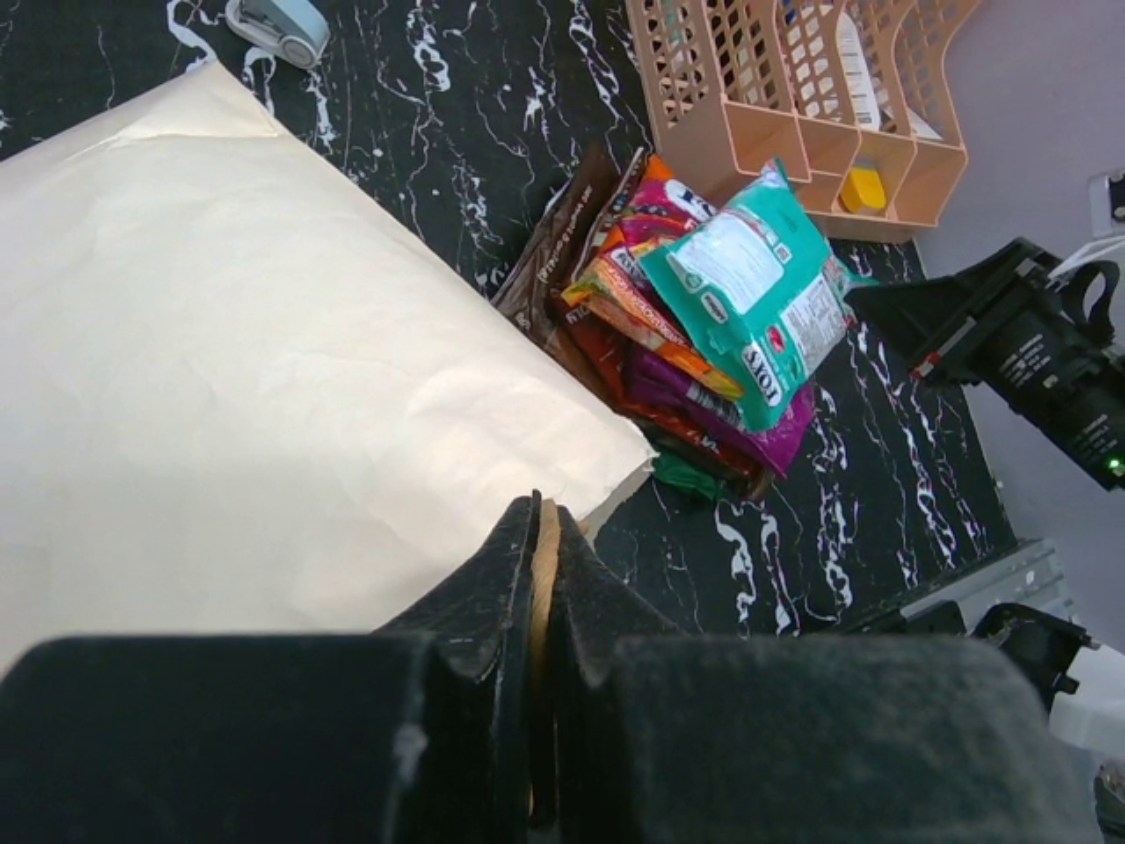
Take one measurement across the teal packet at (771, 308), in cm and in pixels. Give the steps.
True span ≈ 12.4 cm
Edges: (709, 220), (814, 368)
Span in pixels = √((814 - 709)² + (368 - 220)²) = 181 px
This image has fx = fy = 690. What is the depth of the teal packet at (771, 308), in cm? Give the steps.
Distance = focal length · true span / span in pixels = 690 · 12.4 / 181 = 47.3 cm
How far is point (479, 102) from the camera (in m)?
0.548
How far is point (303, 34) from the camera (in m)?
0.460
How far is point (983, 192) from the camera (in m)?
0.745
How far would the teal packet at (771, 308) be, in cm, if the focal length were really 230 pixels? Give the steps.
Distance = focal length · true span / span in pixels = 230 · 12.4 / 181 = 15.8 cm
